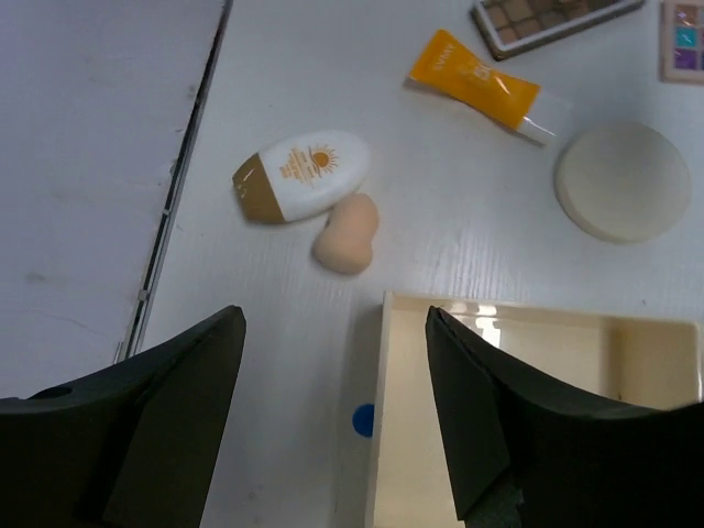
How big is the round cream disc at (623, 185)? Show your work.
True size ≈ 9.0 cm
Opposite edges: (594, 127), (650, 238)
Apparent size = √((650 − 594)² + (238 − 127)²) = 124 px
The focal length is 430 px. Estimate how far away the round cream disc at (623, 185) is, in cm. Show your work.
Depth = focal length × true size / apparent size = 430 × 9.0 / 124 = 31.2 cm
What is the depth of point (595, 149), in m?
0.31
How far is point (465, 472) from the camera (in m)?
0.10
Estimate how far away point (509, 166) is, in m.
0.32
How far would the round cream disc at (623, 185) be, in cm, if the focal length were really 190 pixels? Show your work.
Depth = focal length × true size / apparent size = 190 × 9.0 / 124 = 13.8 cm
